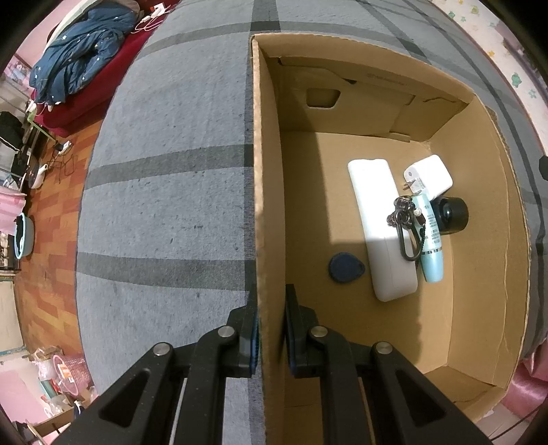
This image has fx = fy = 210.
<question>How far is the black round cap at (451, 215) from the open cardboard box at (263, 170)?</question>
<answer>The distance from the black round cap at (451, 215) to the open cardboard box at (263, 170) is 7.8 inches.</answer>
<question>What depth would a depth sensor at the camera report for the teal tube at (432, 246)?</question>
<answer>The distance between the lens and the teal tube at (432, 246) is 6.2 inches.</answer>
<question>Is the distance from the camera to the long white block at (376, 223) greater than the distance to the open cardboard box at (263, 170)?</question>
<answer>Yep</answer>
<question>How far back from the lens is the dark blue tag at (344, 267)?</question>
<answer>Measured from the camera, the dark blue tag at (344, 267) is 6.9 inches away.</answer>
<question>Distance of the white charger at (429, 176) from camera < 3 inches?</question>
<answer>Nope</answer>
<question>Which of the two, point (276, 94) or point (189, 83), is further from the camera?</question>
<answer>Comparing point (276, 94) with point (189, 83), the object at greater depth is point (189, 83).</answer>
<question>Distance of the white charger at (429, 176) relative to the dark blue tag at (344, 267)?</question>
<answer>In the real scene, the dark blue tag at (344, 267) and the white charger at (429, 176) are separated by 5.3 inches, point to point.</answer>
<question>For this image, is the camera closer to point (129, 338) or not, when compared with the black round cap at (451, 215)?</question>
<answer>Nope</answer>
